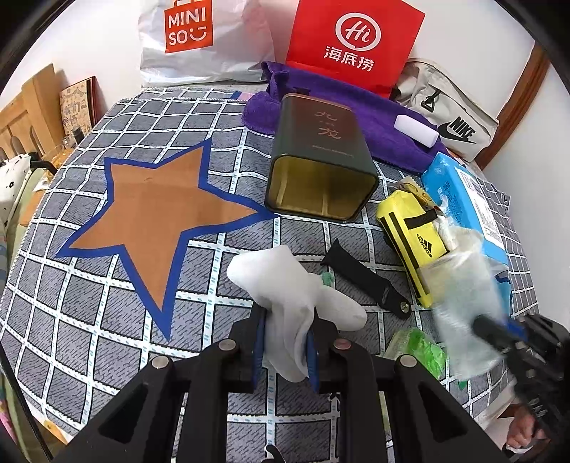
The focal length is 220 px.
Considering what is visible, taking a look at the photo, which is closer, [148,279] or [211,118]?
[148,279]

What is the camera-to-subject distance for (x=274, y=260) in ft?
0.36

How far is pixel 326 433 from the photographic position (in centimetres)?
10.5

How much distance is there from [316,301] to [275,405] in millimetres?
76

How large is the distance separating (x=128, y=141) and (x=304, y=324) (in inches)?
10.74

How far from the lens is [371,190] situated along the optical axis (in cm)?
15.2

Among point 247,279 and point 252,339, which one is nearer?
point 252,339

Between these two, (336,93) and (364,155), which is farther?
(336,93)

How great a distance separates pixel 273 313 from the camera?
0.10m

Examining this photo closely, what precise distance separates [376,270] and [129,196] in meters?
0.23

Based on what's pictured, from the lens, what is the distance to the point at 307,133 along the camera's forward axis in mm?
147

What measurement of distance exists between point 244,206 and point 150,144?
0.15 m

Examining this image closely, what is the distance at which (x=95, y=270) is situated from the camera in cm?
12.5

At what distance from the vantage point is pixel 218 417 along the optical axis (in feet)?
0.15

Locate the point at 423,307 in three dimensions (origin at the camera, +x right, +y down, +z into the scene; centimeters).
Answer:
(13.0, 5.5, 16.5)

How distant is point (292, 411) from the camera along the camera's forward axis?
111 mm

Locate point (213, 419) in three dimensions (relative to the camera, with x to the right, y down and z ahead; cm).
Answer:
(-1.9, 4.7, 4.4)

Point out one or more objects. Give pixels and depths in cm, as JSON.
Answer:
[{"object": "white sock", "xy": [288, 292], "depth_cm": 9.6}, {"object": "black strap", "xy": [363, 277], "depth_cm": 16.7}, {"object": "yellow pouch", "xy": [409, 231], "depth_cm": 17.0}, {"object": "dark green tin", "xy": [321, 167], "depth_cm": 13.9}, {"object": "purple towel", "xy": [359, 112], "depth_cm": 32.3}, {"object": "brown star", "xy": [153, 214], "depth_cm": 15.8}]
